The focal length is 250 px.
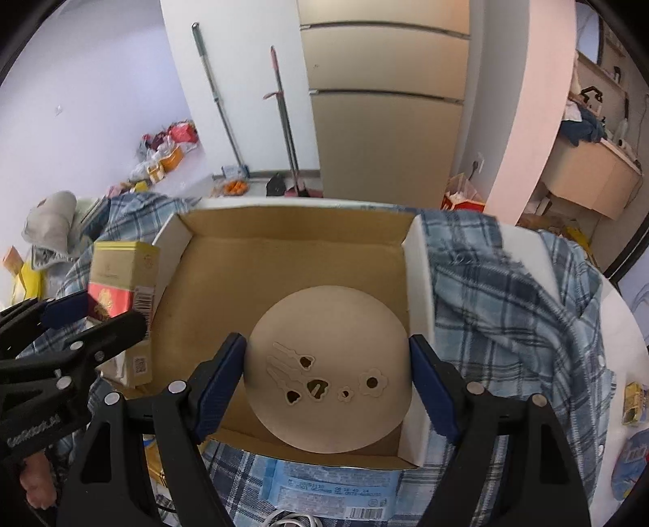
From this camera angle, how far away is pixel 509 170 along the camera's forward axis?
2.548 ft

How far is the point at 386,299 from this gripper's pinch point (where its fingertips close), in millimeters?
82

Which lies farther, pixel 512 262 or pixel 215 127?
pixel 215 127

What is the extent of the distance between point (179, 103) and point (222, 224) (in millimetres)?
3209

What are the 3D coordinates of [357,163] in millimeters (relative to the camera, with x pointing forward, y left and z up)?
(876, -131, 407)

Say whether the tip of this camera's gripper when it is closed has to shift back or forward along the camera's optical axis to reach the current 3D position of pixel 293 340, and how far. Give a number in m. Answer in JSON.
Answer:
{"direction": "back", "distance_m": 0.025}

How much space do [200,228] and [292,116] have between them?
1.26 metres

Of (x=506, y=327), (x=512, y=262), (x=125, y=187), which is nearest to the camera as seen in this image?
(x=506, y=327)

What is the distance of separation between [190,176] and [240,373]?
2.19 meters

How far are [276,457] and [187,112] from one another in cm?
346.9

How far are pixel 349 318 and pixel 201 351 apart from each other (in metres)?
0.14

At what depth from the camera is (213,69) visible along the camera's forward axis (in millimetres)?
961

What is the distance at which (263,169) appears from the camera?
1.55 m

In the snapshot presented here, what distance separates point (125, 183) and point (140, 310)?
263.6cm

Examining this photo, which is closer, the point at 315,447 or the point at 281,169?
the point at 315,447

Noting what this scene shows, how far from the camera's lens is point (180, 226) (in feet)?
0.76

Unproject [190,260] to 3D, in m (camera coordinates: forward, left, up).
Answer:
(0.232, 0.137, 0.011)

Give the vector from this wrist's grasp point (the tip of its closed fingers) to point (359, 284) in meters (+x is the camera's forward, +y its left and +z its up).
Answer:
(0.073, -0.029, 0.025)

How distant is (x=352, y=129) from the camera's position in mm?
764

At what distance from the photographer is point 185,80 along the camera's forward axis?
1.00 m

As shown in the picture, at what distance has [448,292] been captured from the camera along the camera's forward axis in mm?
193

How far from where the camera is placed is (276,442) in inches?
5.38

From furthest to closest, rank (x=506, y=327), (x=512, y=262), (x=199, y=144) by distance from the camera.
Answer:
(x=199, y=144) → (x=512, y=262) → (x=506, y=327)

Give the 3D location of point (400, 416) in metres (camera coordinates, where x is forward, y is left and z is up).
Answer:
(0.091, -0.033, -0.063)

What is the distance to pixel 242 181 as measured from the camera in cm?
156.0

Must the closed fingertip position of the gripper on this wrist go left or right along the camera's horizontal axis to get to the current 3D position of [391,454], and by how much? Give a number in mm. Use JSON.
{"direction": "right", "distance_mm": 44}
